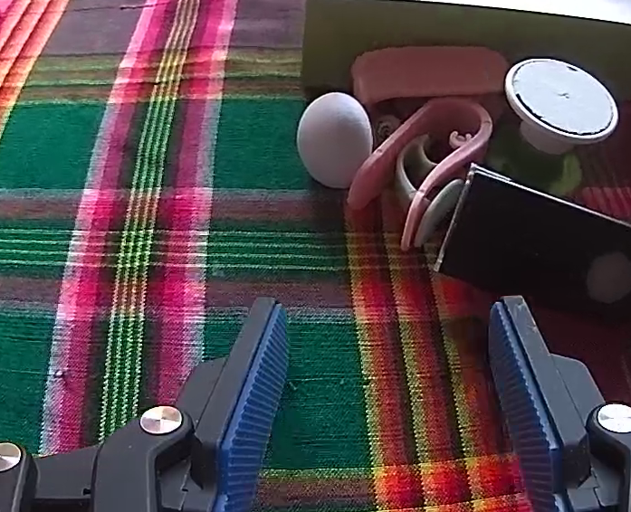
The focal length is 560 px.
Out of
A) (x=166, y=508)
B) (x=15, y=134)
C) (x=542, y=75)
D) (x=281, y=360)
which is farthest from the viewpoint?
(x=15, y=134)

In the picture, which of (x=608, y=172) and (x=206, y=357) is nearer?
(x=206, y=357)

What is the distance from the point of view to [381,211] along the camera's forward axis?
15.3 cm

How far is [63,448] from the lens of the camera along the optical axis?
0.115 metres

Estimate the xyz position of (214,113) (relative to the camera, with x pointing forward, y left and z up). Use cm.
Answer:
(17.1, 3.3, 4.4)

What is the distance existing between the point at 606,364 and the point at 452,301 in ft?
0.147

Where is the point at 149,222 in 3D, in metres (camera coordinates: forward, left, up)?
(0.148, 0.045, 0.008)

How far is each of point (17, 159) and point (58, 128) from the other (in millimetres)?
17

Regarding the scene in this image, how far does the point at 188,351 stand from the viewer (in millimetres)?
130

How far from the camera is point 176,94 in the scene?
17.5cm

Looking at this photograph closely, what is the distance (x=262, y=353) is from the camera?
0.339 feet

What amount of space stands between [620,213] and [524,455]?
10.4cm

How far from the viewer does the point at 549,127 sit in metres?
0.132

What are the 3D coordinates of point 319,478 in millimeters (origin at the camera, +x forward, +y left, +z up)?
(116, 0, -49)

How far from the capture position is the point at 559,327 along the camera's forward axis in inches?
5.34

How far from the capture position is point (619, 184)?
0.163 metres

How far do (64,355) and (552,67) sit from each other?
0.155m

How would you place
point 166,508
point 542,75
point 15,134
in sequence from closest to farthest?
point 166,508 < point 542,75 < point 15,134

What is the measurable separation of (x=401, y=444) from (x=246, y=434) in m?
0.046

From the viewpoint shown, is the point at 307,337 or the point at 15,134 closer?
the point at 307,337

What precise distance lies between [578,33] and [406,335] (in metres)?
0.114

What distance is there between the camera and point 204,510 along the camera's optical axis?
72 millimetres

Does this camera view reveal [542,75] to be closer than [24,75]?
Yes
